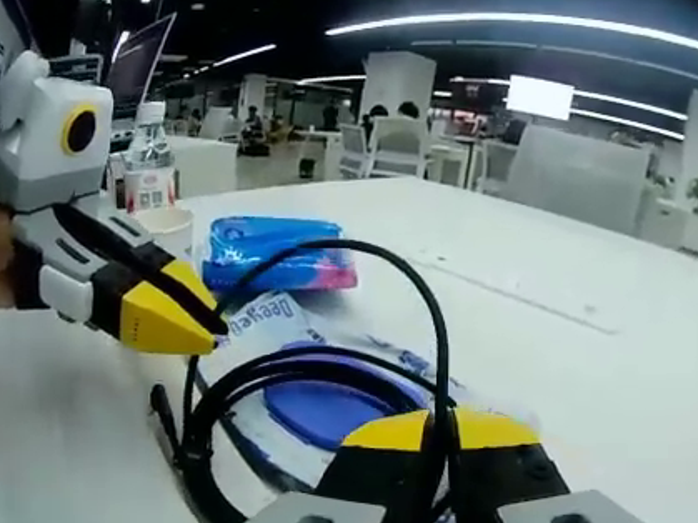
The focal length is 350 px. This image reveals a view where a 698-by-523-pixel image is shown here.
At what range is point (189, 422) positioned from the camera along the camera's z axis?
13.2cm

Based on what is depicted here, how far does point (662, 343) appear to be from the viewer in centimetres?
18.7

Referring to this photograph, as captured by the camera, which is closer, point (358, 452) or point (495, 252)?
point (358, 452)

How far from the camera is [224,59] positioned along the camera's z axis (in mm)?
4497

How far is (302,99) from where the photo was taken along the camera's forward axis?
14.761 ft

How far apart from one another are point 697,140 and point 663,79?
1035 millimetres

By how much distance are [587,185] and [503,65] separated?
3137 mm

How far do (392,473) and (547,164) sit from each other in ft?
3.496

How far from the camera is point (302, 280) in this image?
9.60 inches

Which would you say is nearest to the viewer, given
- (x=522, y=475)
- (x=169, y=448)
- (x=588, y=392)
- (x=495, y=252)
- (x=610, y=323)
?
(x=522, y=475)

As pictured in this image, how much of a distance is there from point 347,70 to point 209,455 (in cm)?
510.3

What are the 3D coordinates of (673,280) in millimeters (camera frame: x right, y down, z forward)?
(370, 26, 282)

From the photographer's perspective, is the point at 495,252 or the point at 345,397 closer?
the point at 345,397

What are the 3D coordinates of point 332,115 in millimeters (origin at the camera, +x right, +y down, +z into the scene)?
(-268, -1765, 4100)

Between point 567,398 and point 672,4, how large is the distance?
13.165 feet

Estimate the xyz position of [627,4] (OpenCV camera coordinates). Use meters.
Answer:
(2.548, -2.649, 1.982)

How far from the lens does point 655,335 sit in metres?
0.196

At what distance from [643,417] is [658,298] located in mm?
186

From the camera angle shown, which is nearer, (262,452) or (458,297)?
(262,452)

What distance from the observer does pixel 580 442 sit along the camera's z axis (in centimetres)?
12.8

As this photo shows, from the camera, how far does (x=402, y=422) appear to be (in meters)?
0.100

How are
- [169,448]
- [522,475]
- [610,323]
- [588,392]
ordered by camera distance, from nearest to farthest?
[522,475], [169,448], [588,392], [610,323]

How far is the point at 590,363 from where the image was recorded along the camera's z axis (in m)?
0.177
